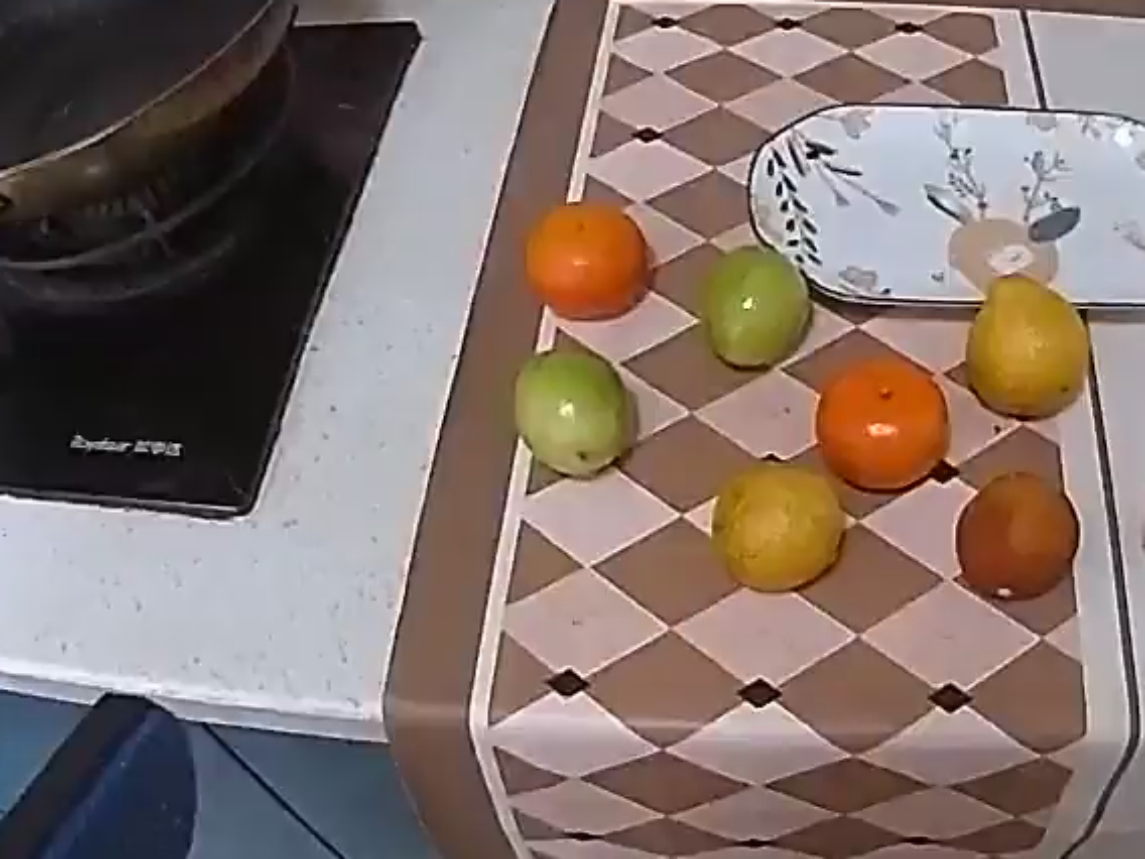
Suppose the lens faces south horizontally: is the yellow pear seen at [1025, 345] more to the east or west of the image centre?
west

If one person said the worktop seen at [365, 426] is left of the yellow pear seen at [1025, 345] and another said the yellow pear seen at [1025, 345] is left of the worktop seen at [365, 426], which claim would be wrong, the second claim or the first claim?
the second claim

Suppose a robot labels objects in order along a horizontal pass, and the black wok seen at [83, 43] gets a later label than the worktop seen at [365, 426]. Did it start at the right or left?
right

